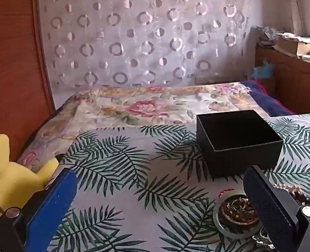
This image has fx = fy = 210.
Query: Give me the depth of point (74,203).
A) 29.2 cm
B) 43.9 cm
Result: A
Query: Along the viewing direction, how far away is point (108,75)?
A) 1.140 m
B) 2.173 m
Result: B
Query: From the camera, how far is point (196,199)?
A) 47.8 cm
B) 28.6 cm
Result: B
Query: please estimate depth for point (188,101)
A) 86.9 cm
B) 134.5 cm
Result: B
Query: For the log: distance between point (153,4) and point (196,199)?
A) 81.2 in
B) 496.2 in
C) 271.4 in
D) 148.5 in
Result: A
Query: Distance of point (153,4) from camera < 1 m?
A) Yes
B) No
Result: B
